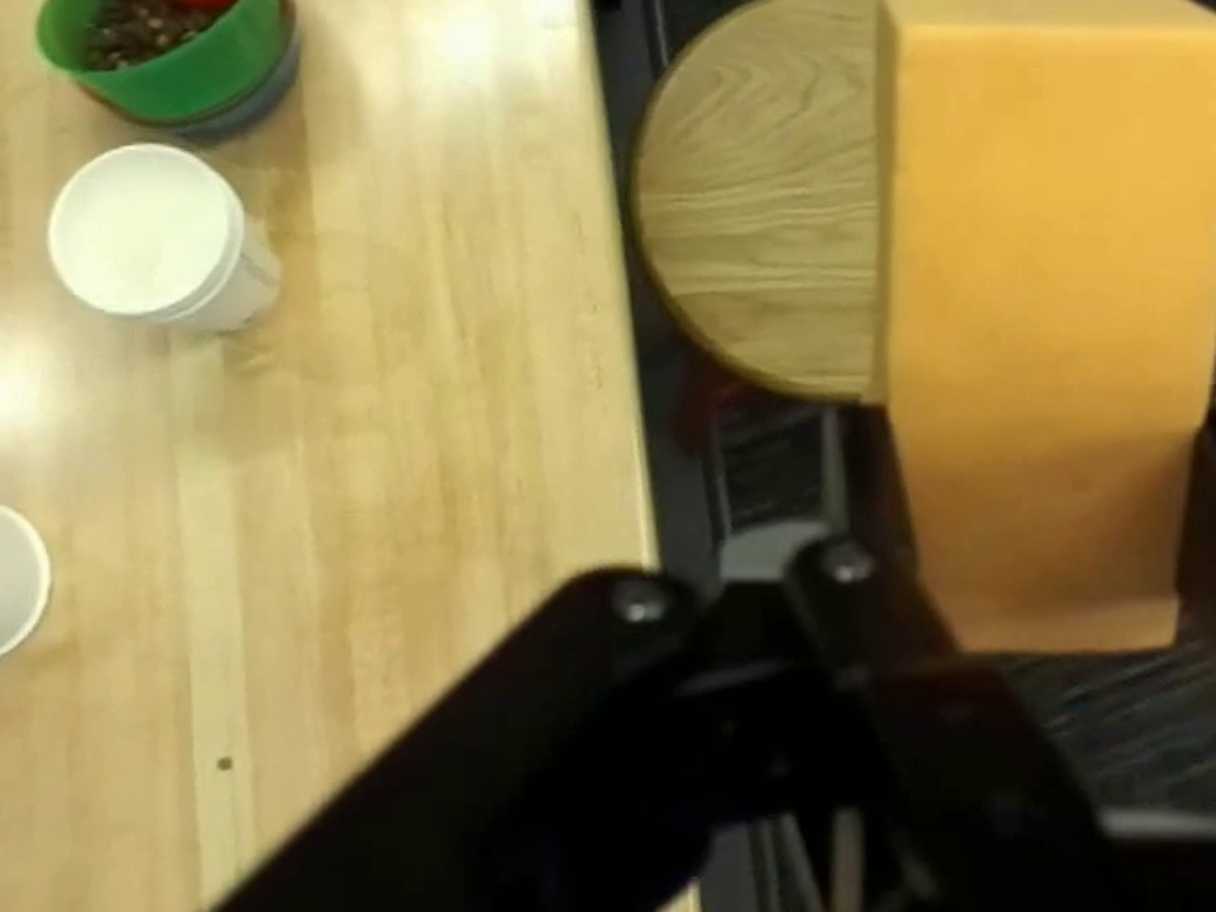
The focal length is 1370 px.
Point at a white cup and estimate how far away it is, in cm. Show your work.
Position in the image: (157, 243)
Endpoints: (152, 321), (182, 150)
Span in the image = sqrt((182 - 152)^2 + (321 - 150)^2) = 174 px
True span: about 8.2 cm
Distance from the camera = focal length * true span / span in the image = 1370 * 8.2 / 174 = 64.6 cm
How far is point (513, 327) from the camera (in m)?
0.730
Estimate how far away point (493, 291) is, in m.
0.735
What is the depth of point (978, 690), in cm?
9.8
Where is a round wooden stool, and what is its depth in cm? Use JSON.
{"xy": [761, 146], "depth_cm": 111.6}
